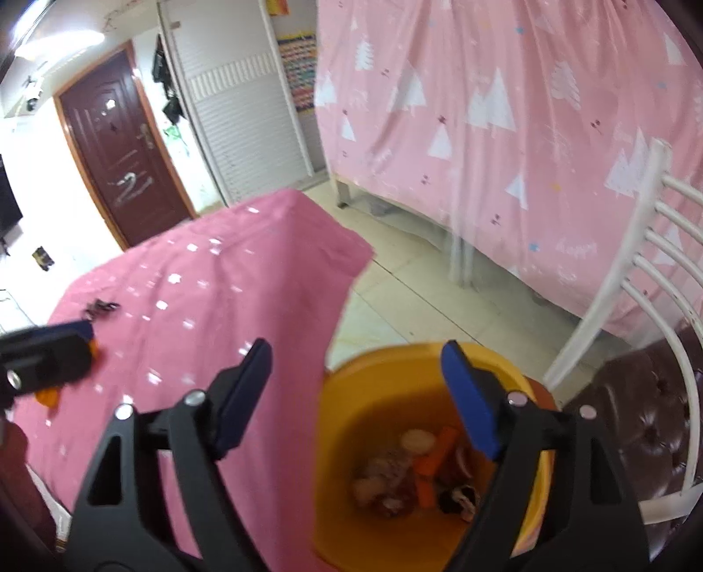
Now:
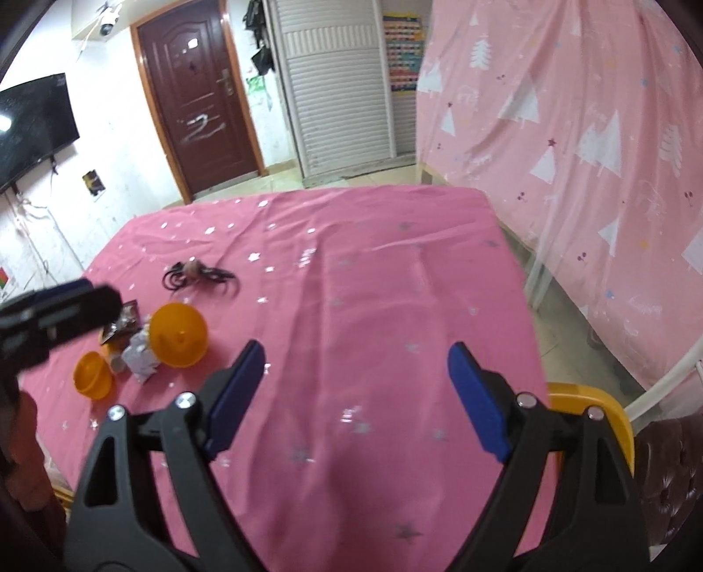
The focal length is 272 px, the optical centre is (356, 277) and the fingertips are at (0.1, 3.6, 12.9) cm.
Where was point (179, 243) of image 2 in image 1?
[96, 292]
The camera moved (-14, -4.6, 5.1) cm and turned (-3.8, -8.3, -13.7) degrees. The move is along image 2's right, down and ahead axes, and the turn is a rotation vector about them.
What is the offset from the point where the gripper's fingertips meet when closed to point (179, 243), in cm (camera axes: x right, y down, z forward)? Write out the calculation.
In image 1: (96, 292)
Lens distortion: too large to triangulate
Depth by eye ~ 26.9 cm
Right of the camera ~ -20.9 cm
Down from the camera ~ -4.1 cm
From the fingertips = (right, down, depth) - fingertips = (-20.9, -4.1, 26.9) - (0.1, 3.6, 12.9) = (-21.0, -7.7, 14.0) cm
Would closing now pinch that exact spot? no
